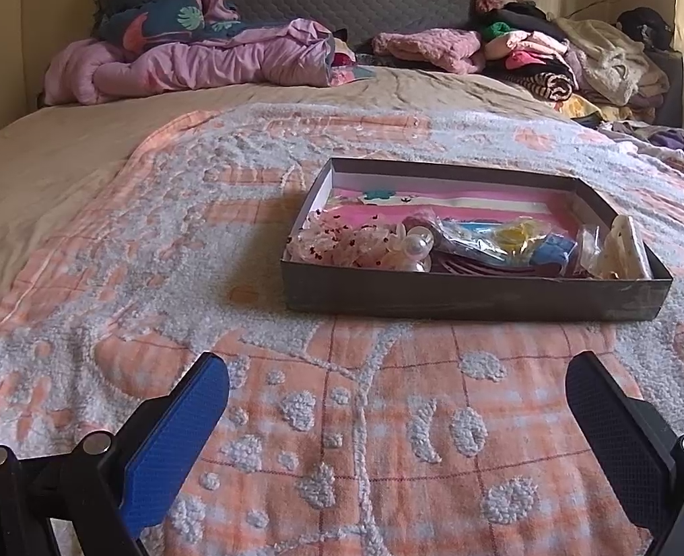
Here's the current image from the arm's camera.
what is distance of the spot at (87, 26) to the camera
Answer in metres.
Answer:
The depth is 1.800 meters.
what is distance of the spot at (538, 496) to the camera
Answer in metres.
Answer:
The depth is 0.168 meters.
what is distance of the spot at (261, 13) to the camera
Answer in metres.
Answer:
The depth is 1.732 meters.
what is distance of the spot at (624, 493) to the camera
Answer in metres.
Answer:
The depth is 0.062 meters.
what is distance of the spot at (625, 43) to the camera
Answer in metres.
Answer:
The depth is 1.363 meters.
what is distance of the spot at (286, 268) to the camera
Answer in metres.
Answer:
The depth is 0.272 meters.
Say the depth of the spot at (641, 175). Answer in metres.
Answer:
I'd say 0.562 meters.
